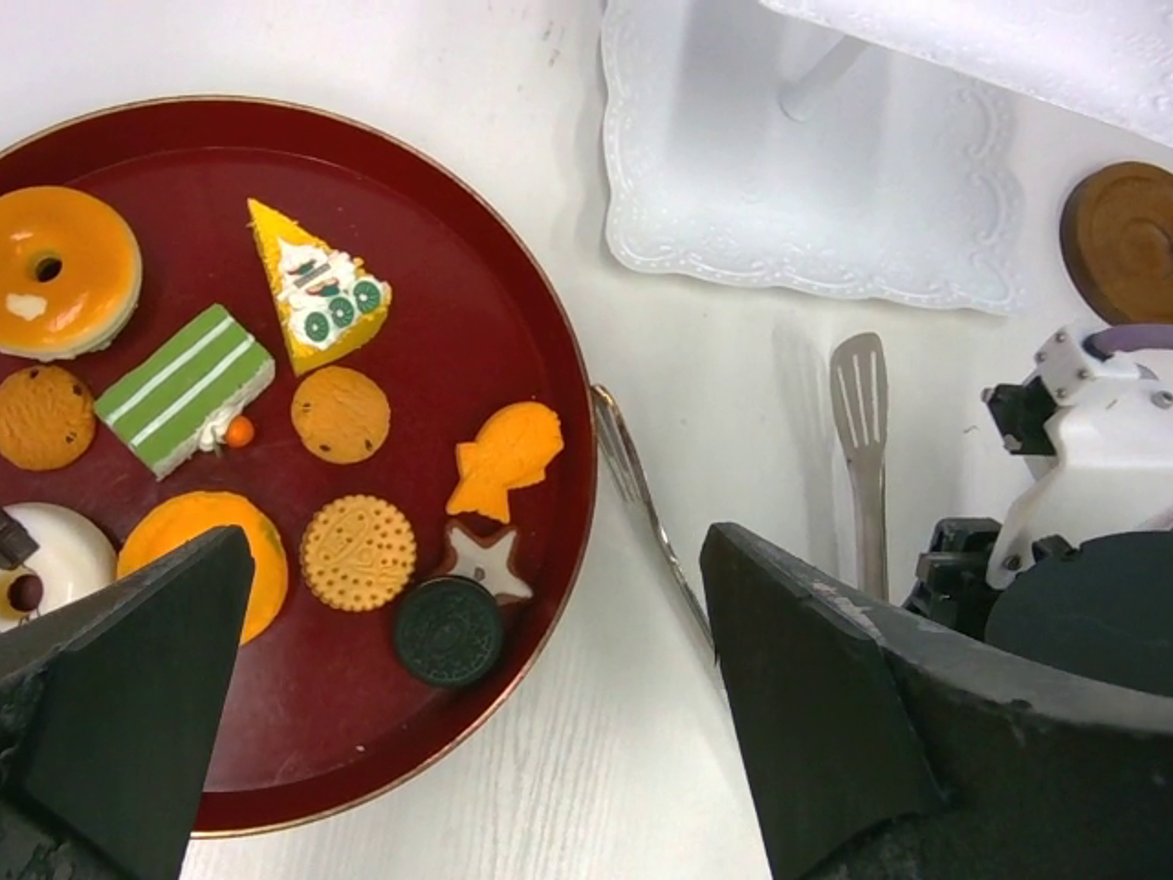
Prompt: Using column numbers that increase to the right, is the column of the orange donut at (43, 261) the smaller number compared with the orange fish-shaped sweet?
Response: yes

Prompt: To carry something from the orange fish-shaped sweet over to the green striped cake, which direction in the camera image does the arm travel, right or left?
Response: left

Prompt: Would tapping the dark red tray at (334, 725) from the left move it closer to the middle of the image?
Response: yes

